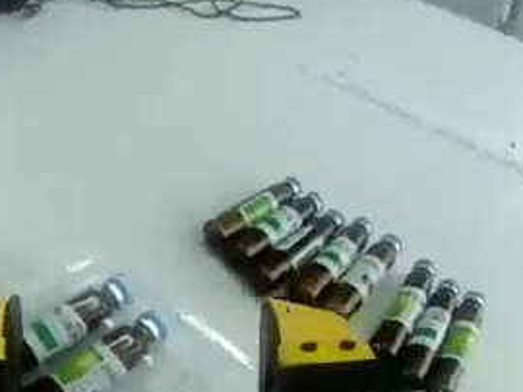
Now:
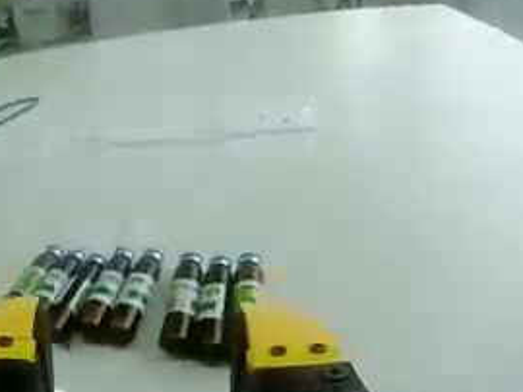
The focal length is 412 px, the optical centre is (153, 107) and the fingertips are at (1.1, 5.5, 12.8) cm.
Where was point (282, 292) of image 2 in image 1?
[484, 343]
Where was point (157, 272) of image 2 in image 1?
[390, 265]
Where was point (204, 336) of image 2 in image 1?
[409, 363]
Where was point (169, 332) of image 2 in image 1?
[381, 341]
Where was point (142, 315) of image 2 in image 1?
[361, 306]
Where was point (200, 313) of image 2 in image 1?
[416, 336]
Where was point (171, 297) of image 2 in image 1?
[396, 303]
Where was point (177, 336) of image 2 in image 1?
[387, 349]
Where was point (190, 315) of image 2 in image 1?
[408, 332]
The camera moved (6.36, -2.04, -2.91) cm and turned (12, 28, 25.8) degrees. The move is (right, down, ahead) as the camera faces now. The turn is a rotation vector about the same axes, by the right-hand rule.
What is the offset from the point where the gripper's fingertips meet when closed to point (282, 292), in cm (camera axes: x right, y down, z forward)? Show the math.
In image 1: (484, 343)
Lens distortion: too large to triangulate
Depth by eye: about 22.0 cm
Right of the camera: about 7.7 cm
Down from the camera: about 11.1 cm
From the fingertips = (right, down, depth) - fingertips = (7.7, 11.1, 22.0) - (1.1, 5.5, 12.8) = (6.6, 5.6, 9.2) cm
Would closing now pinch that exact spot? no
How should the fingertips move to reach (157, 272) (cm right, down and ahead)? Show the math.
In image 1: (390, 265)
Lens distortion: too large to triangulate
Depth by eye: about 24.4 cm
Right of the camera: about 0.3 cm
Down from the camera: about 10.4 cm
From the fingertips = (right, down, depth) - fingertips = (0.3, 10.4, 24.4) - (1.1, 5.5, 12.8) = (-0.8, 4.9, 11.6) cm
Would closing now pinch that exact spot? no
